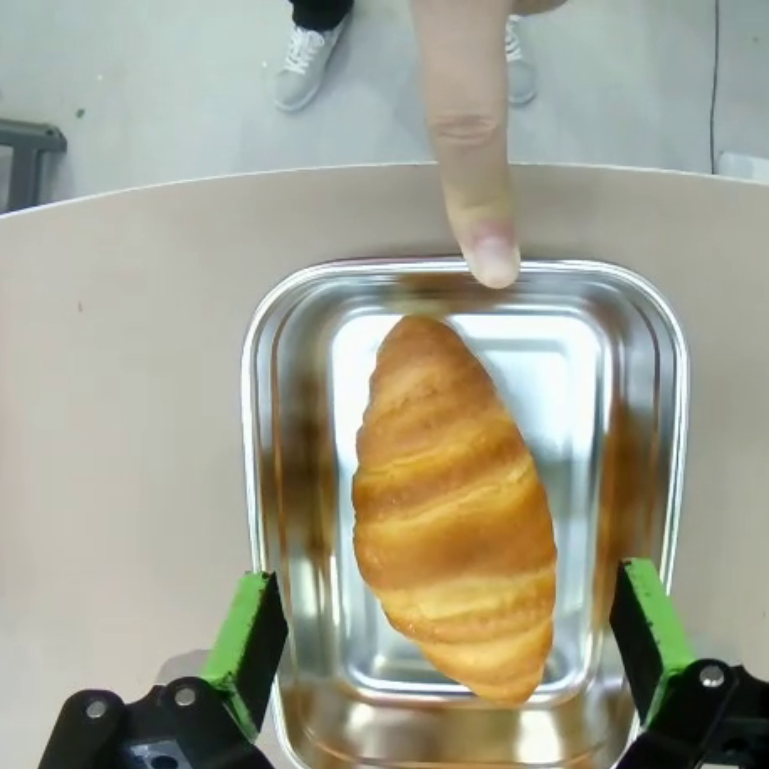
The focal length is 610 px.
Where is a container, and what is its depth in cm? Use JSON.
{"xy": [578, 345], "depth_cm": 20.6}
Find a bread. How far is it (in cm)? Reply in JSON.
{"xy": [455, 529], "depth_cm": 18.1}
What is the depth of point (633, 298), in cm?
16.2
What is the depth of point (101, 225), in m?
0.221
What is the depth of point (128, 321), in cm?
22.7
